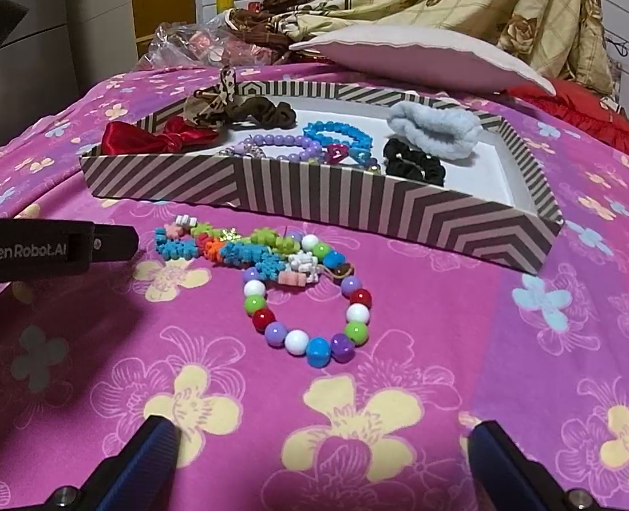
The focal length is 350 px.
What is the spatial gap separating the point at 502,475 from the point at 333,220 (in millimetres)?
154

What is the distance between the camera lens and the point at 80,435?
3.93 inches

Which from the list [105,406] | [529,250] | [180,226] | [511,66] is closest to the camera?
[105,406]

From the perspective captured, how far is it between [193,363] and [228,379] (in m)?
0.018

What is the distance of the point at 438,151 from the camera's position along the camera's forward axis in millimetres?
283

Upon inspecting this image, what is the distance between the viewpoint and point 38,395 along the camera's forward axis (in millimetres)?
111

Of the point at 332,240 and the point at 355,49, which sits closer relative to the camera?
the point at 332,240

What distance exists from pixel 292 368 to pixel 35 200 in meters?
0.276

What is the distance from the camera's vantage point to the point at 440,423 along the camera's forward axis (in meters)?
0.108

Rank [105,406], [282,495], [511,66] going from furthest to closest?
[511,66], [105,406], [282,495]

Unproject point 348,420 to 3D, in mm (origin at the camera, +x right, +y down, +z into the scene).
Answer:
(12, 56, 110)

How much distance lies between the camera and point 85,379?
120 millimetres

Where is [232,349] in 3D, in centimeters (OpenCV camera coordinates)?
(-3.3, 3.7, 13.4)

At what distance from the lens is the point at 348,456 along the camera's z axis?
0.328 ft

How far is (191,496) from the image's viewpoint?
0.285 feet

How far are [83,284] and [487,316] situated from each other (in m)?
0.213

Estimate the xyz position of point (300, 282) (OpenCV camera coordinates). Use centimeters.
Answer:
(-0.6, 1.2, 15.7)

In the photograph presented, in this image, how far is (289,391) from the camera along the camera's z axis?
120 mm

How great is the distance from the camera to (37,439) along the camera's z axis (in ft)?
0.312

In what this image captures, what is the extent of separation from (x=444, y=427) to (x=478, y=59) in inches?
22.00

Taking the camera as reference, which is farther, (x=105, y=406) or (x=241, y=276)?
(x=241, y=276)

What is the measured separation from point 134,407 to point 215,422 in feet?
0.114
